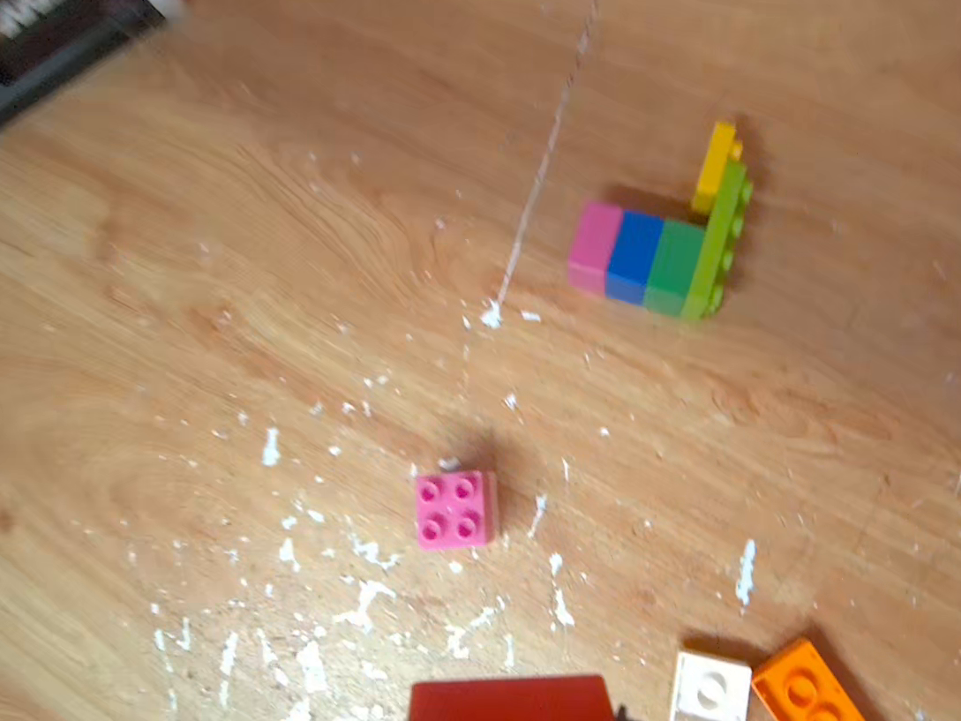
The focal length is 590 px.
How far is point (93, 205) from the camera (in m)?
0.367
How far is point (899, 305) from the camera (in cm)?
28.5
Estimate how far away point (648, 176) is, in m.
0.312
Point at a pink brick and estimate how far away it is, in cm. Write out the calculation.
Pixel: (454, 497)
Endpoints: (417, 512), (495, 508)
Size in pixels = sqrt((495 - 417)**2 + (512 - 508)**2) = 78 px
Actual size ~ 3.7 cm
Distance from the camera = focal length * actual size / size in pixels = 590 * 3.7 / 78 = 28.0 cm
